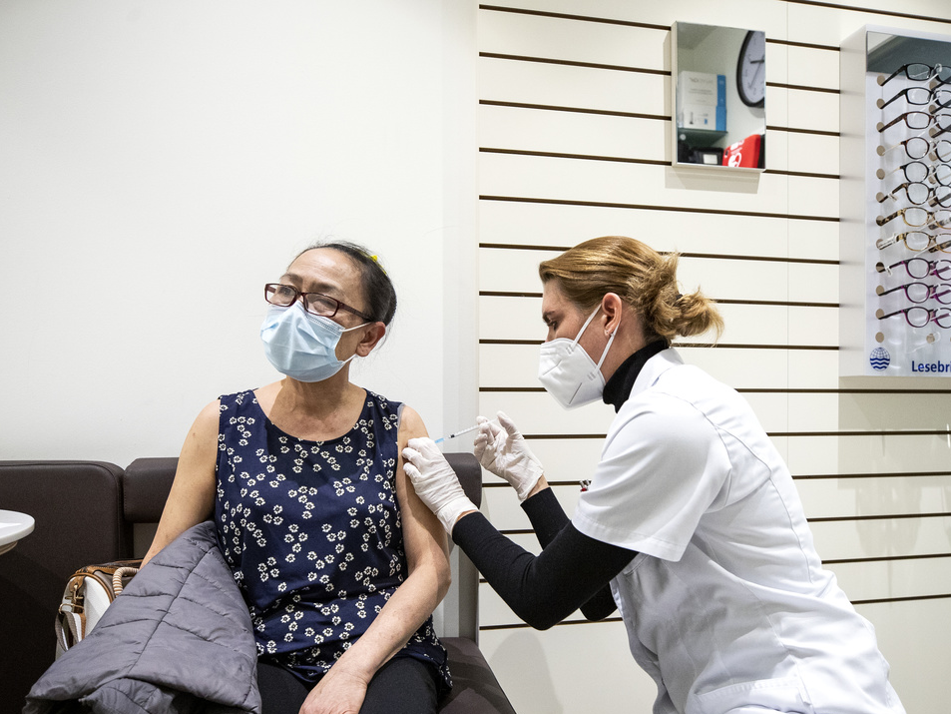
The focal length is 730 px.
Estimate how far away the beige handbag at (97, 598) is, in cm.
159.5
